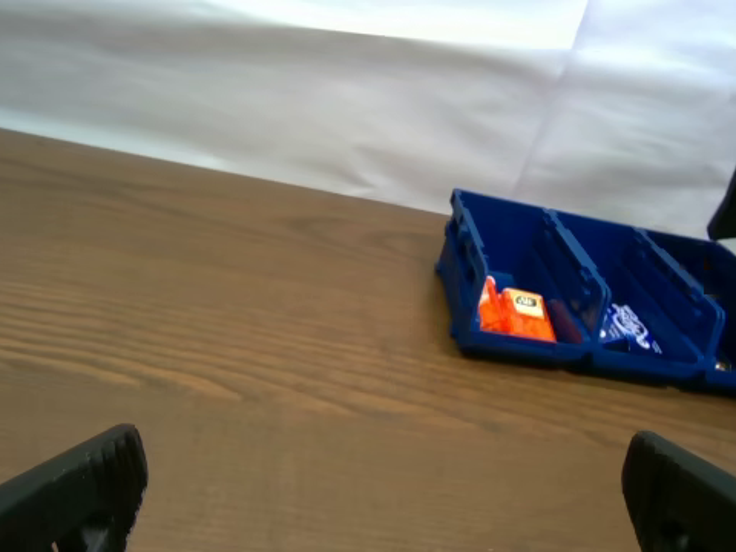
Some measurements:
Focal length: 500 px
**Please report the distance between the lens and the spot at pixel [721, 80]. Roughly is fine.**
53 centimetres

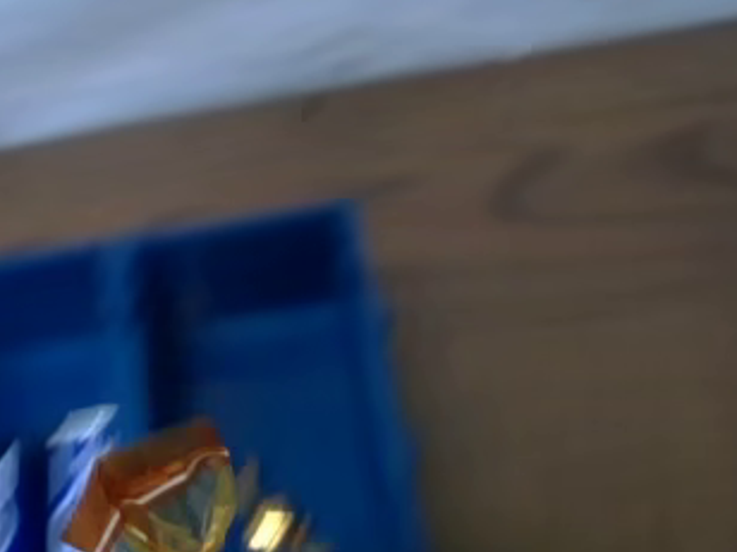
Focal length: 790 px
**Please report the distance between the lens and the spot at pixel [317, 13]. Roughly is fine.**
40 centimetres

